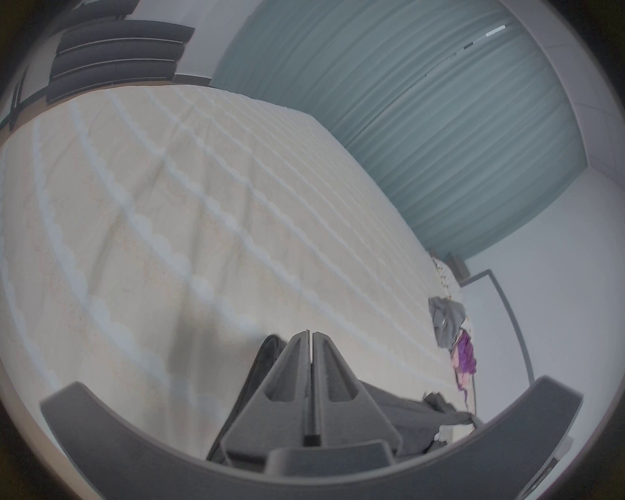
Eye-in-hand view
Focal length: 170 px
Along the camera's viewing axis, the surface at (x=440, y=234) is 148.6 centimeters out.
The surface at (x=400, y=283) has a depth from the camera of 46.6 centimeters.
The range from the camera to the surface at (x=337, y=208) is 40.8 centimeters.
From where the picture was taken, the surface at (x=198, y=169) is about 18.8 centimeters away.
